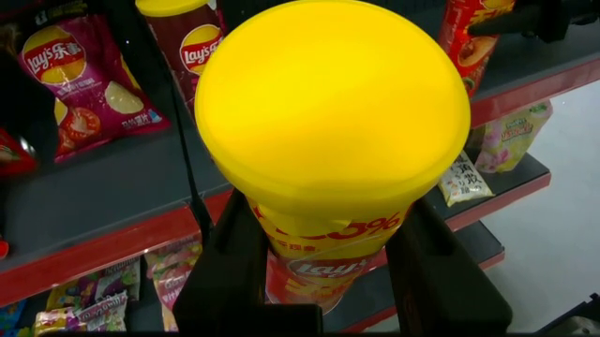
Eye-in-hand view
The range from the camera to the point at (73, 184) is 16.1 inches.
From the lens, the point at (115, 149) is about 17.7 inches away.
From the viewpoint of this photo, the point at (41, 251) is 13.4 inches away.
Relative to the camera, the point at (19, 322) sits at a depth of 27.7 inches.
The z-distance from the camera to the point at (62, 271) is 13.5 inches.
